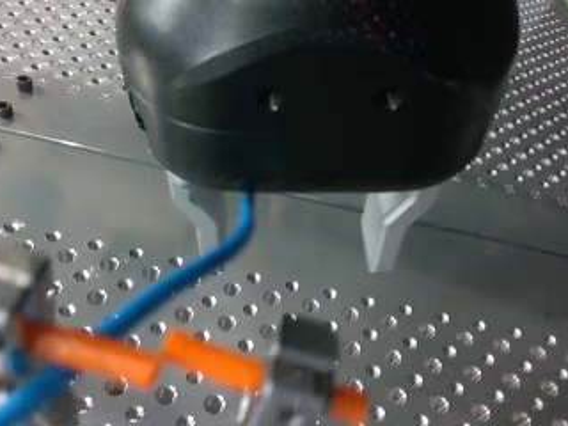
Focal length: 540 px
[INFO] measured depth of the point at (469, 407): 248 mm
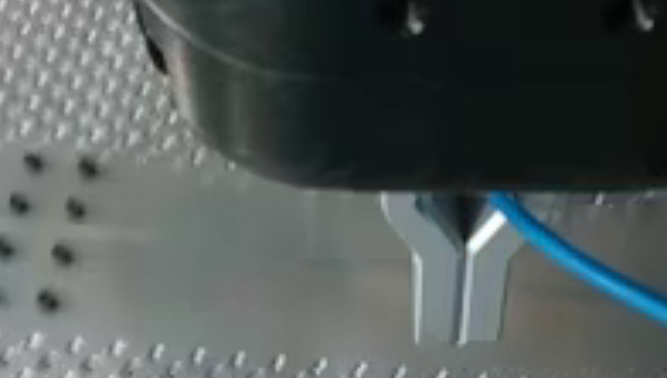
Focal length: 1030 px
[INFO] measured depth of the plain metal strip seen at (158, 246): 553 mm
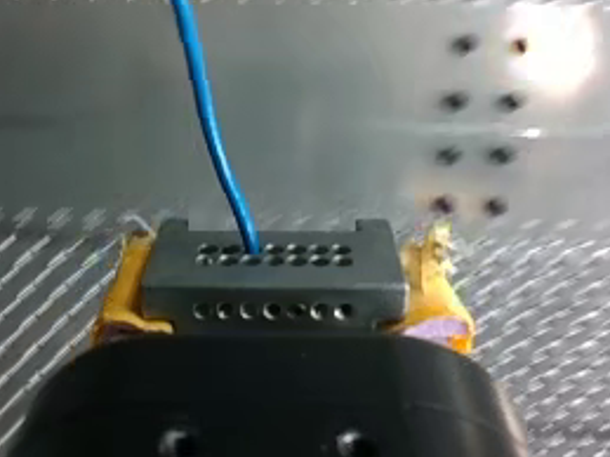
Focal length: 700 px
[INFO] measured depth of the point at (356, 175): 413 mm
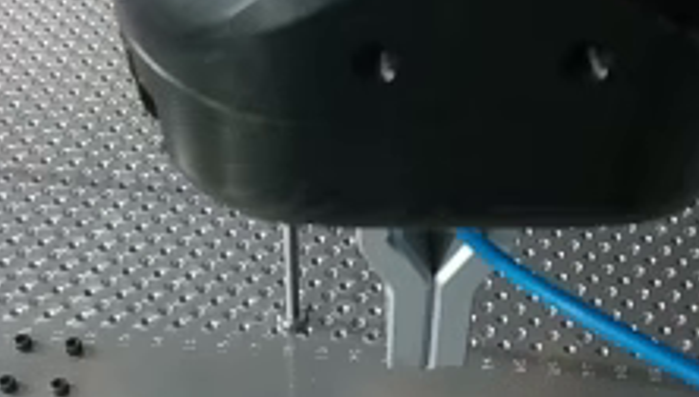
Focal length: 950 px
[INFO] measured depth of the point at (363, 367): 565 mm
